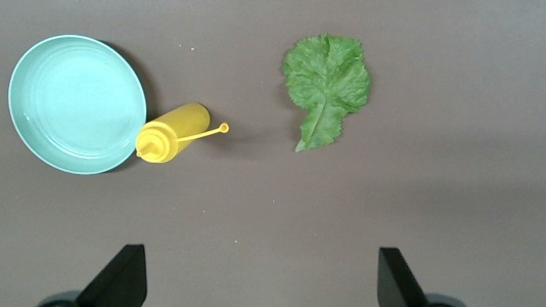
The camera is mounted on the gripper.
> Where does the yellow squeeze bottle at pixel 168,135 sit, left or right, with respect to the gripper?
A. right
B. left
B.
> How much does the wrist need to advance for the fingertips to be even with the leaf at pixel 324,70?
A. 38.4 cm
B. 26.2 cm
A.
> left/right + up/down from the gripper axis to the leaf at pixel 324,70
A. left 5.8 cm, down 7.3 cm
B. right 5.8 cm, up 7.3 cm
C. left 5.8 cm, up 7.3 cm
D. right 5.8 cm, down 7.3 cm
B.
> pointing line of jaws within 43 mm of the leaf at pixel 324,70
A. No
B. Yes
A.
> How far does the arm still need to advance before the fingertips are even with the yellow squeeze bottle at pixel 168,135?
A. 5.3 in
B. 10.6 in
B.
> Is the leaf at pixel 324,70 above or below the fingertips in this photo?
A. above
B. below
A.
